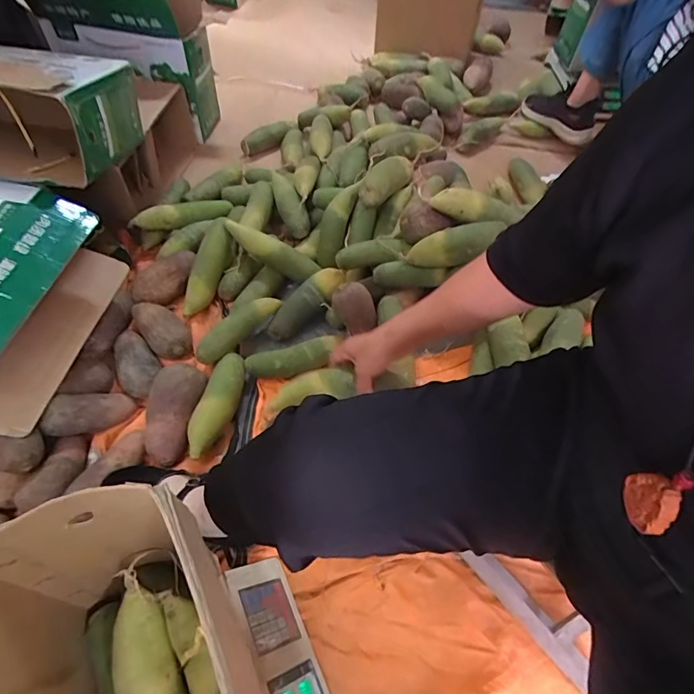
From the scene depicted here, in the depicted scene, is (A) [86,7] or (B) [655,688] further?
(A) [86,7]

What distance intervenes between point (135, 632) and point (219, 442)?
1.160 ft

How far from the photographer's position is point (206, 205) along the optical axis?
1.042 m

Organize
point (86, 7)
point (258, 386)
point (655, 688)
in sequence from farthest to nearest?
point (86, 7)
point (258, 386)
point (655, 688)

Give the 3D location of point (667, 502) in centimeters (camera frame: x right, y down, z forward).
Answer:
(18.1, 8.8, 25.0)

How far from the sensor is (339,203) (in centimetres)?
93.3

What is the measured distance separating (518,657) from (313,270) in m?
0.754

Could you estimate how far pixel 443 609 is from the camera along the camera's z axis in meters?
0.612

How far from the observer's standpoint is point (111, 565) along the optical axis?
0.452 meters

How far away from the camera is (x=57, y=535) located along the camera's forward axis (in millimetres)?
367

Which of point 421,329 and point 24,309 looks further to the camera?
point 24,309

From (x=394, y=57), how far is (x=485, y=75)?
1.096 feet

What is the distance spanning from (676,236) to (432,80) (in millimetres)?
1375

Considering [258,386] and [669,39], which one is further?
[669,39]

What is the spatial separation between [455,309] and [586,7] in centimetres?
136.2

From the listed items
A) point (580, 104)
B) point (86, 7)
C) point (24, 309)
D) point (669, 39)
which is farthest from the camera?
point (580, 104)

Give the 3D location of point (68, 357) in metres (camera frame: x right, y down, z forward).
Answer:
(-0.465, 0.017, 0.744)

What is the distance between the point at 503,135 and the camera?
1.338 m

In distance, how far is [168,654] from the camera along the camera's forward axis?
0.407 metres

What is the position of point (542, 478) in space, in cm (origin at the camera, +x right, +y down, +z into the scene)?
(16.2, 10.8, 36.6)

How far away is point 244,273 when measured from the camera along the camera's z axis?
0.917 m

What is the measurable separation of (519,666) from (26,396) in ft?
2.557

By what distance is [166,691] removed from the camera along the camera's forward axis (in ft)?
1.274
